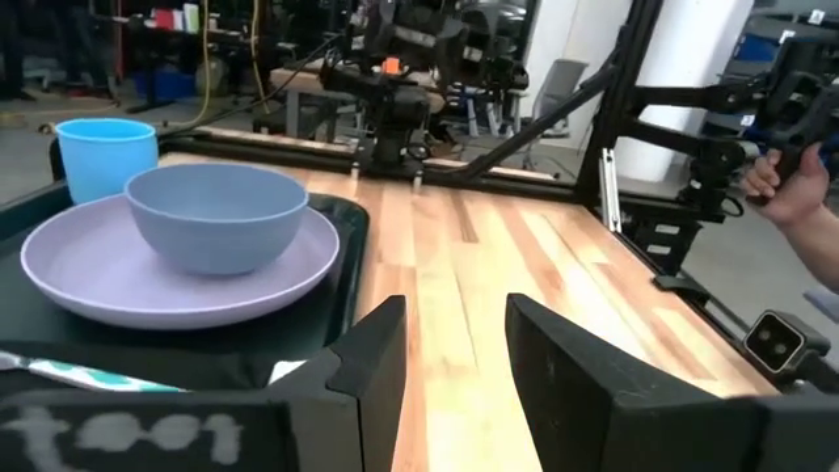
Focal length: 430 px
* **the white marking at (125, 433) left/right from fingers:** 1.4 inches left.
